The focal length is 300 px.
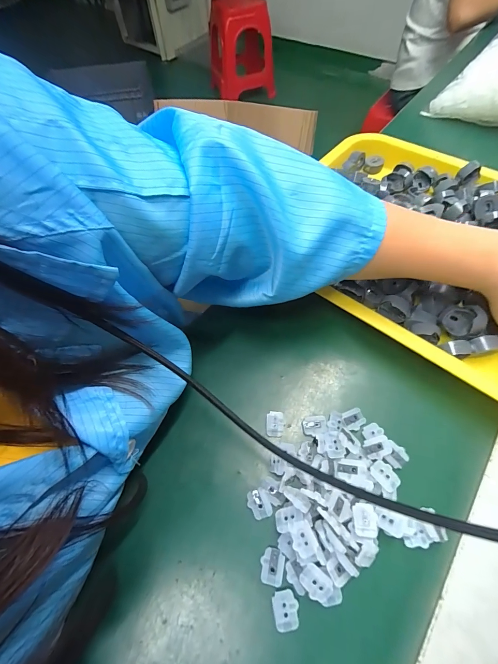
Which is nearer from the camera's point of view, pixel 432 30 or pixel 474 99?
pixel 474 99

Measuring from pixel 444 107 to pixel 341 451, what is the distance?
0.600m

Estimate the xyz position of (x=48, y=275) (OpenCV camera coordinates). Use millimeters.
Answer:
(-104, -29, 153)

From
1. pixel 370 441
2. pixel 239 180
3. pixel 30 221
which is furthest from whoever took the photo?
pixel 370 441

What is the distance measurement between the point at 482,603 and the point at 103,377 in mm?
311

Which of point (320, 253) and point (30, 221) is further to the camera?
point (320, 253)

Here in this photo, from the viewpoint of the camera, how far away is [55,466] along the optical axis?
18.2 centimetres

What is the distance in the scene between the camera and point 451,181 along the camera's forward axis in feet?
1.277

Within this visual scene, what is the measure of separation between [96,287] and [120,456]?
115 millimetres

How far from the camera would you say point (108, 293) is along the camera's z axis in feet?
0.578

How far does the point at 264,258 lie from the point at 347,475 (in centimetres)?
18.5

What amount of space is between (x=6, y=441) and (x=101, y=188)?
0.171 meters

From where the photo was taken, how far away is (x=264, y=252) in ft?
0.790

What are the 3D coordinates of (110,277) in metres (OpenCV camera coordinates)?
(-0.078, -0.031, 0.167)

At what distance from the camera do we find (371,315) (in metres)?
0.292

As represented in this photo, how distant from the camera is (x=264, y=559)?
8.89 inches

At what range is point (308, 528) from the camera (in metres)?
0.223

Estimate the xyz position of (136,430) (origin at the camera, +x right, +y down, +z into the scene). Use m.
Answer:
(-0.080, 0.070, 0.214)

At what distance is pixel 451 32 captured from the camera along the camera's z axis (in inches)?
30.52

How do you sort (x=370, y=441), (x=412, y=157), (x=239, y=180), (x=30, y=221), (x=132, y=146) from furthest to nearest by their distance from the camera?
1. (x=412, y=157)
2. (x=370, y=441)
3. (x=239, y=180)
4. (x=132, y=146)
5. (x=30, y=221)

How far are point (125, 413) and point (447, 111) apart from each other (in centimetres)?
67.5

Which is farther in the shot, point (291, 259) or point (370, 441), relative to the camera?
point (370, 441)

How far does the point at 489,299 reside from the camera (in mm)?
256
